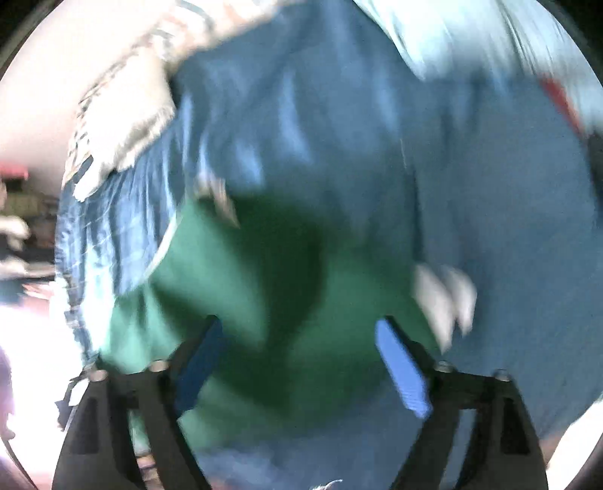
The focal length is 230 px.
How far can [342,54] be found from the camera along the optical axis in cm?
25.2
